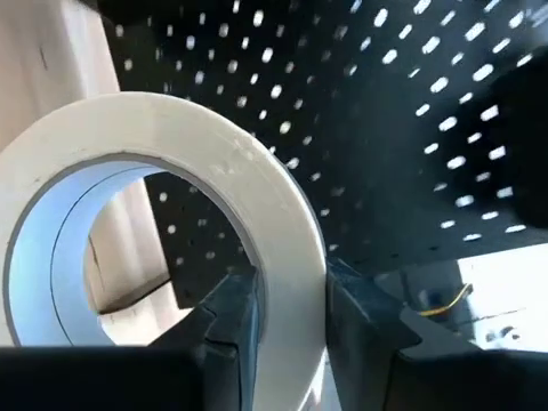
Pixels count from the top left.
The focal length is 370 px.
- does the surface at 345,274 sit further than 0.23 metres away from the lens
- Nope
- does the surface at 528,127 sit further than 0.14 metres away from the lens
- Yep
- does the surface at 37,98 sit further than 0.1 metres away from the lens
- Yep
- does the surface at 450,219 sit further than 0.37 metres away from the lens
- Nope
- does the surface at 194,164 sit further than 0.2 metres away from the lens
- Nope
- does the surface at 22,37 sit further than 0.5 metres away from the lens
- Nope
